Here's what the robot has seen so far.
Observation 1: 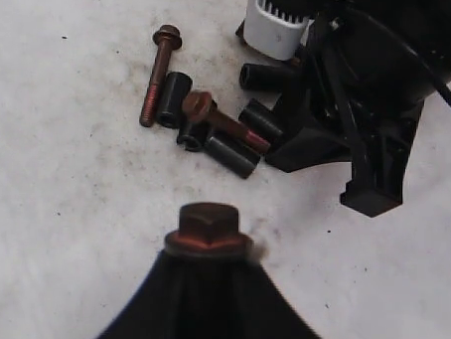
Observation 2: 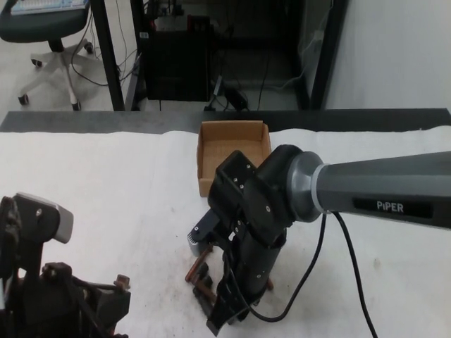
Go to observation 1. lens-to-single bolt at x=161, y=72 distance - 31.8 cm
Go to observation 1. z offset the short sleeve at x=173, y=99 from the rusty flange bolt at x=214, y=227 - 20.0 cm
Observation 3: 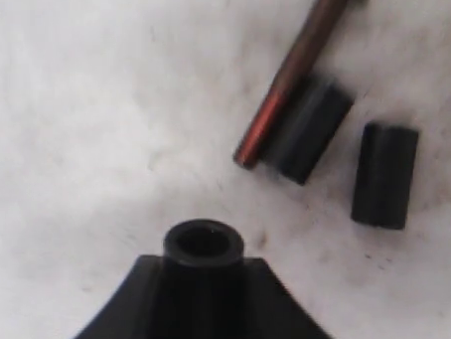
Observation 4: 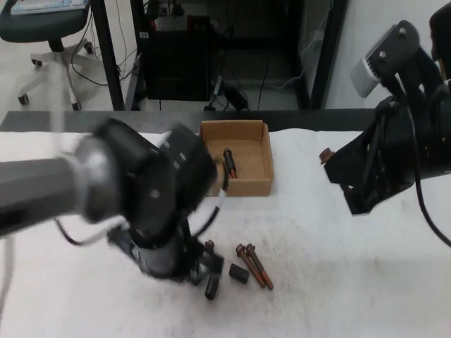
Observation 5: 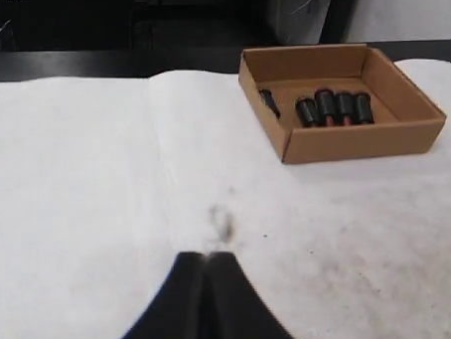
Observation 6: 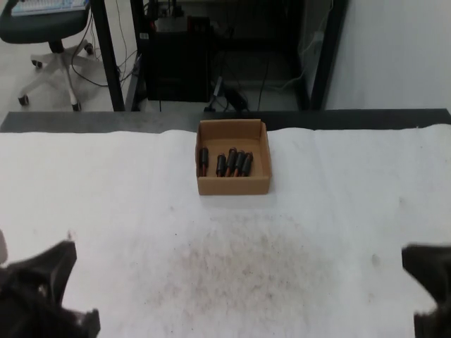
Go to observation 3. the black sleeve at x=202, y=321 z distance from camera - 10.7 cm
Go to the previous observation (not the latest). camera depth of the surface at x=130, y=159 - 43.3 cm
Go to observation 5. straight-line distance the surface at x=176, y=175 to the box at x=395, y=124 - 20.2 cm
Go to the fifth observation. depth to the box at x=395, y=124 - 45.3 cm
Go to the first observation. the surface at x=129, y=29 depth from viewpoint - 33.6 cm
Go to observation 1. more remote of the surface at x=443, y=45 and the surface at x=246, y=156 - the surface at x=246, y=156
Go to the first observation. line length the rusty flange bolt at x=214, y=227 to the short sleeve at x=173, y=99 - 21.0 cm
